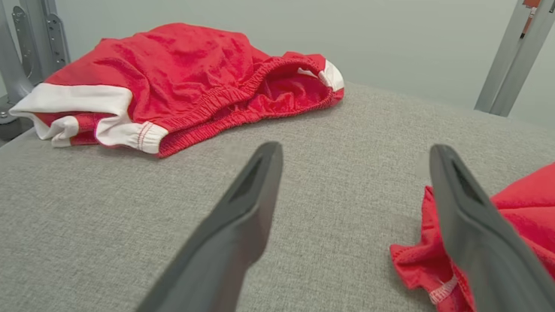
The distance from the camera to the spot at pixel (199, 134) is 32.8 cm.
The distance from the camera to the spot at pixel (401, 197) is 27.7 cm.
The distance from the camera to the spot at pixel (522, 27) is 60.7 cm.
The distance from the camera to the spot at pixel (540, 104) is 67.0 cm.
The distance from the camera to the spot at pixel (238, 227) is 8.1 cm.
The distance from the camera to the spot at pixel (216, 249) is 7.7 cm.
